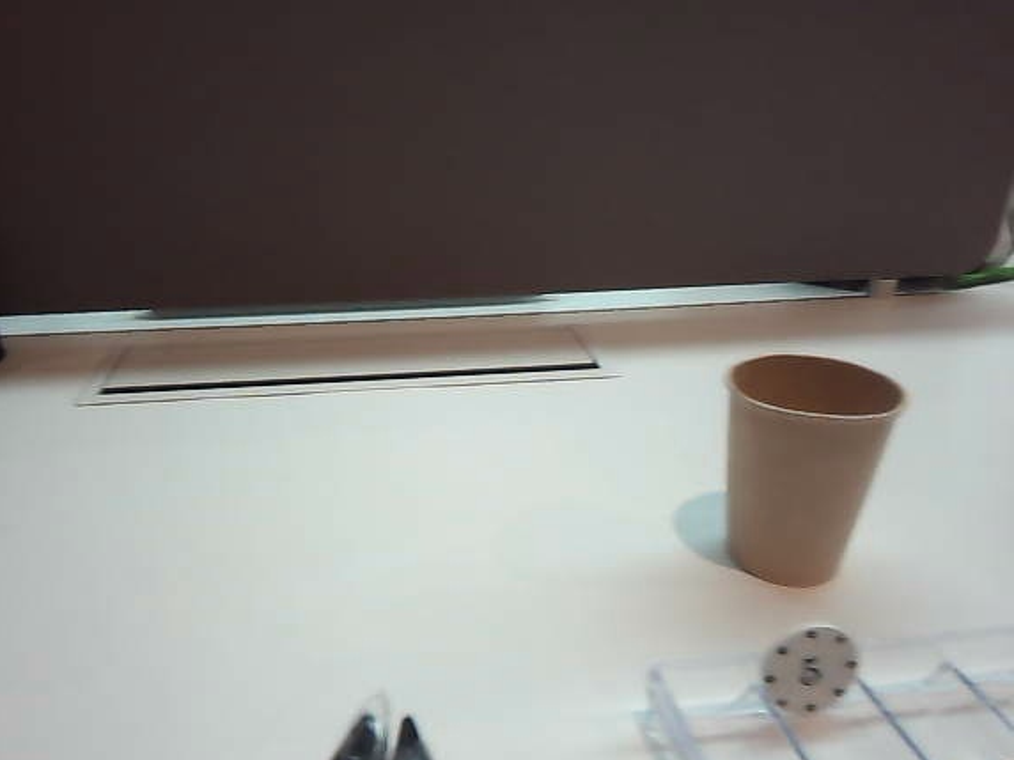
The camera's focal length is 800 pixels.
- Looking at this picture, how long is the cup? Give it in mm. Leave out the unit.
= 108
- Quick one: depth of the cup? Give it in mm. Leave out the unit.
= 337
